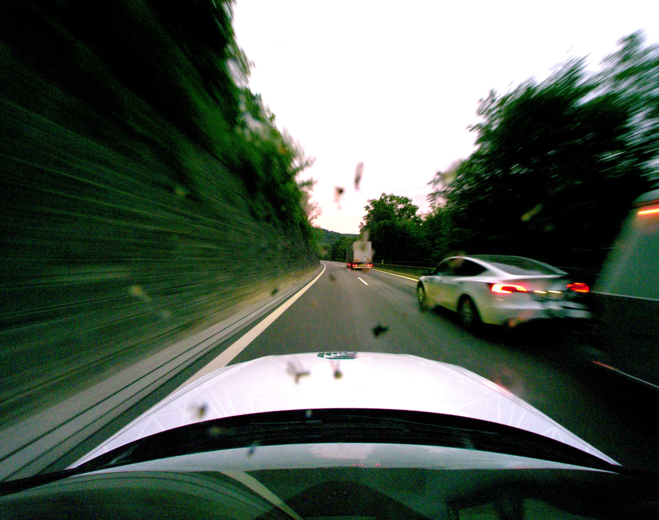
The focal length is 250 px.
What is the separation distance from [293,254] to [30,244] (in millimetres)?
15178

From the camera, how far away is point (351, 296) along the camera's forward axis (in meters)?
10.0

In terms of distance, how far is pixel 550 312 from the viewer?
361 centimetres

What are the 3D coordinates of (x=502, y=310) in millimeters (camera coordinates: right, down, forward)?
(2717, 825, 3994)

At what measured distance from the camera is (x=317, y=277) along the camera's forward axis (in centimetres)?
2166

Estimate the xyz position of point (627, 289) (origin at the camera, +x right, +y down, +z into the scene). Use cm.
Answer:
(295, 31, 248)

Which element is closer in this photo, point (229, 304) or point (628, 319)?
point (628, 319)

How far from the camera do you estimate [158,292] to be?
426 centimetres

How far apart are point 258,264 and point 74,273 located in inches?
262

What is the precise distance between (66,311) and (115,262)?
0.97m

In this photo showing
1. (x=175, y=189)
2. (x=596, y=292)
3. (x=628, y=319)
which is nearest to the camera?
(x=628, y=319)

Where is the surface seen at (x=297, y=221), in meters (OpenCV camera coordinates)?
(-3.88, -3.87, 26.00)

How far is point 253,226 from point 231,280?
396cm

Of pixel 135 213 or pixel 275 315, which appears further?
pixel 275 315

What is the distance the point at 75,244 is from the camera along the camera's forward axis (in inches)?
122

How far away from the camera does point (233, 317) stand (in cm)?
638

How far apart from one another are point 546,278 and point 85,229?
6.56 meters

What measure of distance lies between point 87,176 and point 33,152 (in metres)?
0.63

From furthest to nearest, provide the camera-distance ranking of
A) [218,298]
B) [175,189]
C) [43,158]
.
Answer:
[218,298], [175,189], [43,158]

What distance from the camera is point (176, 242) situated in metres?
5.09

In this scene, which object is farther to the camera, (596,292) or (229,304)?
(229,304)

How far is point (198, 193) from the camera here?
6471 millimetres

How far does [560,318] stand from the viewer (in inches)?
139
